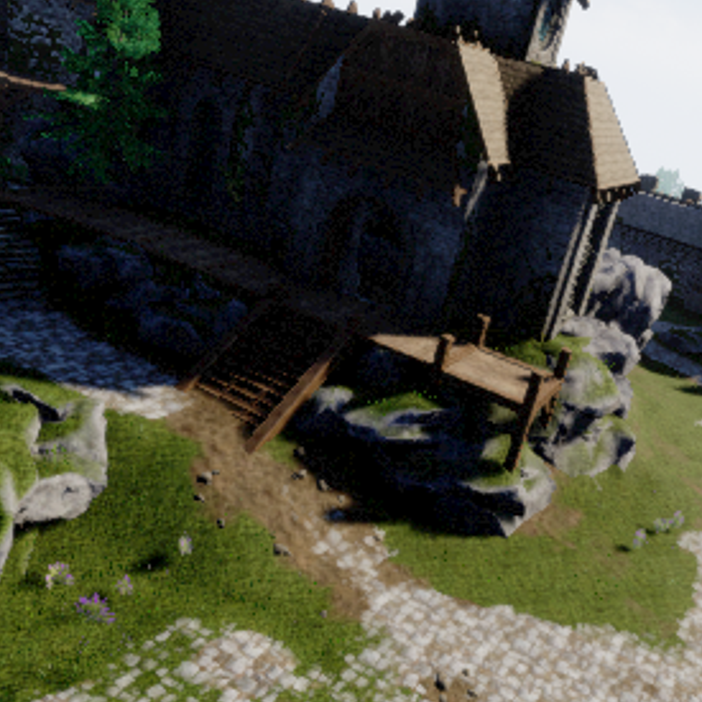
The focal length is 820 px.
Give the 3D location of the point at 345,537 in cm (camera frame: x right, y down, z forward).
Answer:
(-4, 494, 2189)

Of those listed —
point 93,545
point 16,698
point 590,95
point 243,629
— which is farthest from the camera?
point 590,95

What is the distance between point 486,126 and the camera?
25.2 meters

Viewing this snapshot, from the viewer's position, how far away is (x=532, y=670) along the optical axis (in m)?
18.9

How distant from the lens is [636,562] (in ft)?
78.6

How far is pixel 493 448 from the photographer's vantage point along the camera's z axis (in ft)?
80.2

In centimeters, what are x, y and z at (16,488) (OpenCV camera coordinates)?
(-711, 300, 1896)

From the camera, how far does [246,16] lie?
3247 cm

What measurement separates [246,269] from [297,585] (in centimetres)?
1269

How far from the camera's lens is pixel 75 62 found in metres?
31.1

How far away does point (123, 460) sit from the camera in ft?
70.5

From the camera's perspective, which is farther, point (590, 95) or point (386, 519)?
point (590, 95)

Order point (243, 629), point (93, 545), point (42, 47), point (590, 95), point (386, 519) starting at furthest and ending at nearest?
point (42, 47) → point (590, 95) → point (386, 519) → point (93, 545) → point (243, 629)

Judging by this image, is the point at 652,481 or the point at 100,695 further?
the point at 652,481

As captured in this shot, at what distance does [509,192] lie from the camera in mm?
27828

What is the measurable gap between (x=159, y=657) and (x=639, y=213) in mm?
51642

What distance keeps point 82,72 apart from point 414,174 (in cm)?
1477

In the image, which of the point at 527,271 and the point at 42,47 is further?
the point at 42,47

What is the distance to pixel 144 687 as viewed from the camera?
16.7 meters

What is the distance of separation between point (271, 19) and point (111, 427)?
1804 cm

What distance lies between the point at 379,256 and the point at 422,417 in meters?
14.5

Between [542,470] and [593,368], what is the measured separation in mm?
4360

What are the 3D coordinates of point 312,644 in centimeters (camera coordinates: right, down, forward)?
(-76, 654, 1851)
